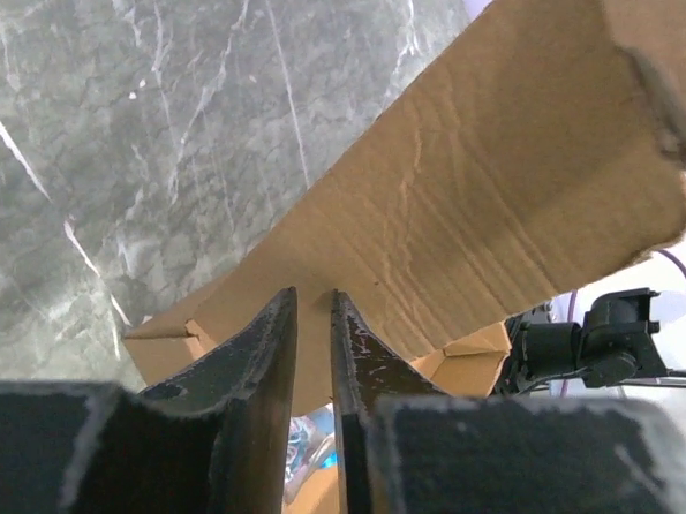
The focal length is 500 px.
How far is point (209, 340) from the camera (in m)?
0.192
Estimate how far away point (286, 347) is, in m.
0.118
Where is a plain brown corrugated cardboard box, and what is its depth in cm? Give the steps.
Pixel: (503, 191)
Edge pixels: (422, 74), (555, 292)
Size in the image = √((555 - 422)² + (292 - 74)²) = 255 px
Real size ≈ 6.0 cm
Distance = focal length · real size / size in the image = 500 · 6.0 / 255 = 11.8 cm
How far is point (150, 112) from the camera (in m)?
0.275
